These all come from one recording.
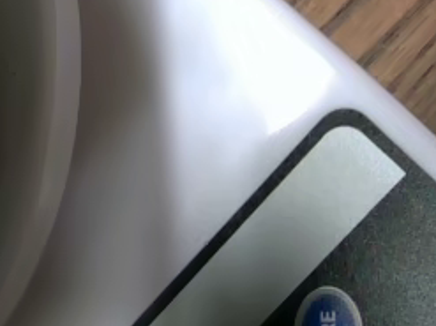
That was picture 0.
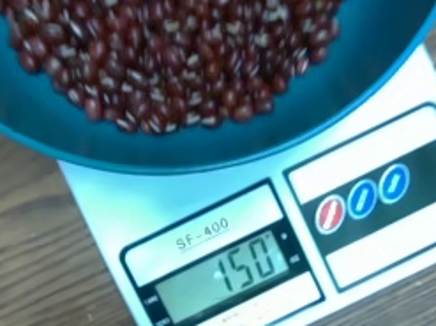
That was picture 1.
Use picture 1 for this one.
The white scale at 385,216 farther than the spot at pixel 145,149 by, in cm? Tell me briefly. 4.0 centimetres.
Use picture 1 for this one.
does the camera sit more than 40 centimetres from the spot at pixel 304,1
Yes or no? No.
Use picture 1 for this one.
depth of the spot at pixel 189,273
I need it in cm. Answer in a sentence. The depth is 23.2 centimetres.
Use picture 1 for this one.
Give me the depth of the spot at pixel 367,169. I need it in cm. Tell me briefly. 23.5 centimetres from the camera.
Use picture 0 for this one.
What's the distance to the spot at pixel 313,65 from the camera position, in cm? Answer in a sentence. The spot at pixel 313,65 sits about 9.3 centimetres away.
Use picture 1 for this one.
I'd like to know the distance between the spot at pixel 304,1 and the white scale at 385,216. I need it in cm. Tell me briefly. Close to 9.1 centimetres.
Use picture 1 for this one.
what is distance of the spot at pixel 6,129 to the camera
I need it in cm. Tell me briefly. Approximately 15.1 centimetres.
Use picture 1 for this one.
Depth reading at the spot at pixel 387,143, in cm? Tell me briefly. Somewhere near 23.6 centimetres.
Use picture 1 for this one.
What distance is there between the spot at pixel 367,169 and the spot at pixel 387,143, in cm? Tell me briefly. Around 1.3 centimetres.
